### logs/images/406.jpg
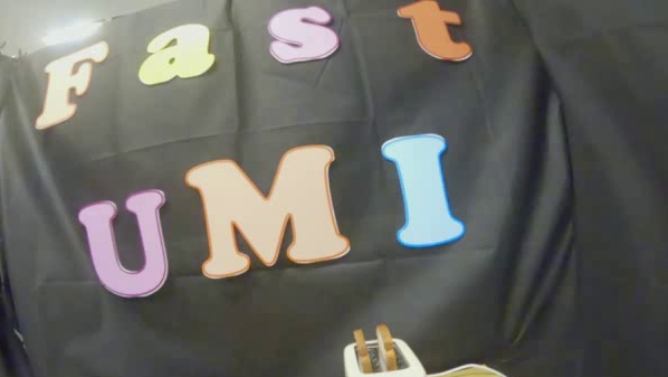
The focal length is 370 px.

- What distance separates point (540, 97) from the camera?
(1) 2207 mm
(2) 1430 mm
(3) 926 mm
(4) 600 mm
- 3
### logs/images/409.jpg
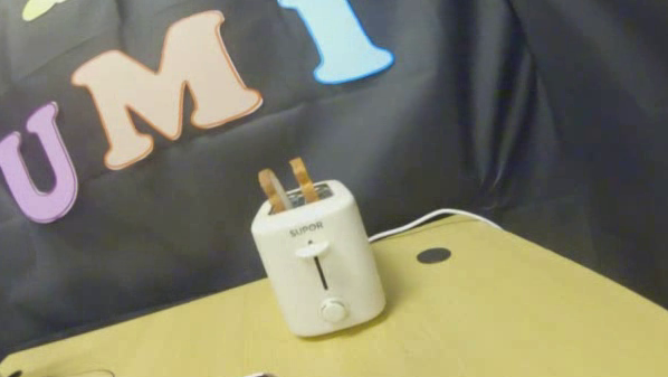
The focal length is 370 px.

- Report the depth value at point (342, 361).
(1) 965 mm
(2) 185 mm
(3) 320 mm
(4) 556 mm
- 3
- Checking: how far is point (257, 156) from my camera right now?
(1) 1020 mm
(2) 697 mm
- 2
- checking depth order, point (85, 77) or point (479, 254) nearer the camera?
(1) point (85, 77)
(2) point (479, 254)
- 2
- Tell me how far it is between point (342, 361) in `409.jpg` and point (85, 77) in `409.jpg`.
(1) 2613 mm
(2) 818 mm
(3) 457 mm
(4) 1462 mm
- 2
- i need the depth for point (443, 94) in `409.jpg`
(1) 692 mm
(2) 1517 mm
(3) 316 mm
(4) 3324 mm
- 1
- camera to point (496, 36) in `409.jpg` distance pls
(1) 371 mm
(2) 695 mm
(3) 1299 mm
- 2
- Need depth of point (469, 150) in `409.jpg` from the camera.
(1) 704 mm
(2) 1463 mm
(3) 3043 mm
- 1
